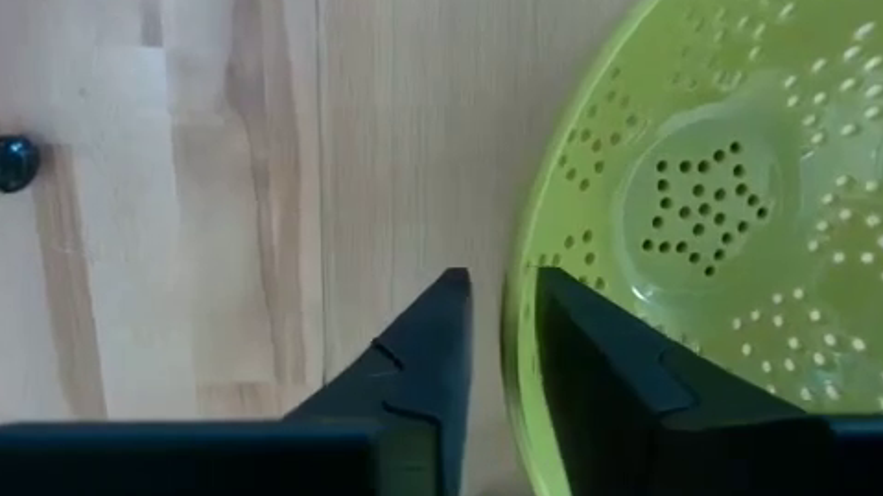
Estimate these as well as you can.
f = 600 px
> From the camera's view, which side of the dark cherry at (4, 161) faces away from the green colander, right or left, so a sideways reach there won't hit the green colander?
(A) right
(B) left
B
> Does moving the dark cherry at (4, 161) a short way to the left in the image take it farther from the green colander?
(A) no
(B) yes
B
